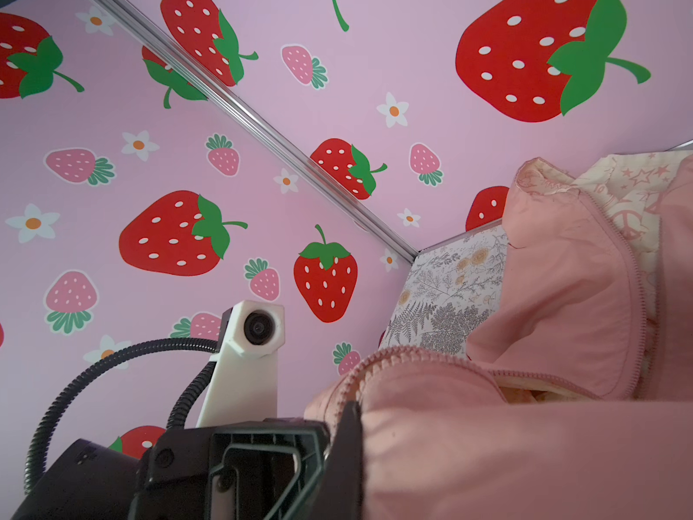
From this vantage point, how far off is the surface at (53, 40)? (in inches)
Approximately 23.9 in.

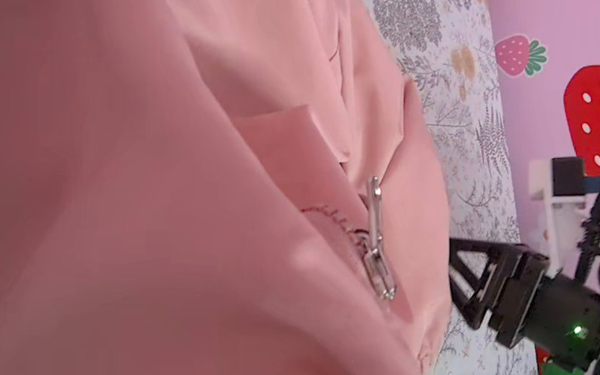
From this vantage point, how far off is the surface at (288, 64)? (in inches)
Approximately 9.4 in.

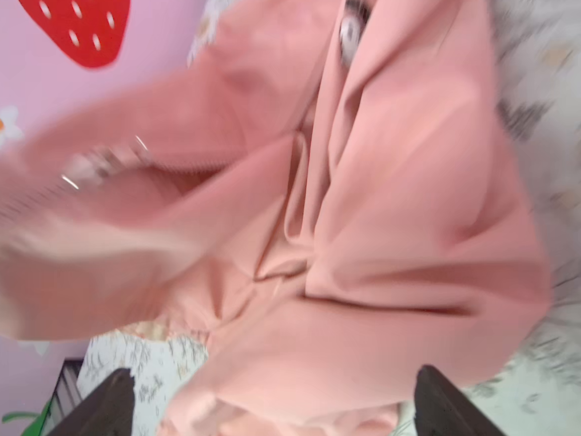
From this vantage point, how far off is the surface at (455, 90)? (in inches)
Approximately 6.5 in.

